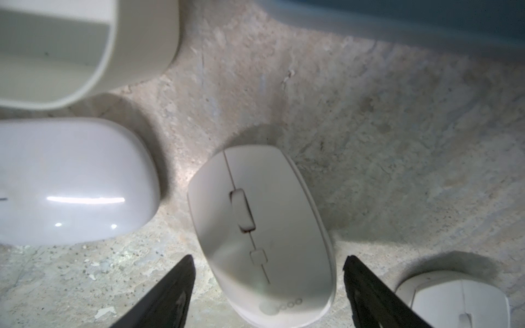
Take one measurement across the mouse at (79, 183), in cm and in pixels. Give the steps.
Actual size ≈ 6.0 cm
Edges: (79, 117), (79, 242)
Apparent size = 242 - 117 = 125 px
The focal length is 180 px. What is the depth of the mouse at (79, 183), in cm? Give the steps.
Depth = focal length × actual size / apparent size = 180 × 6.0 / 125 = 8.6 cm
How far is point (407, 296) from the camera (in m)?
0.11
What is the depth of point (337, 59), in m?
0.08
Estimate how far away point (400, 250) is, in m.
0.11
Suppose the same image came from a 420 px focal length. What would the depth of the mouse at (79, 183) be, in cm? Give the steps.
Depth = focal length × actual size / apparent size = 420 × 6.0 / 125 = 20.2 cm
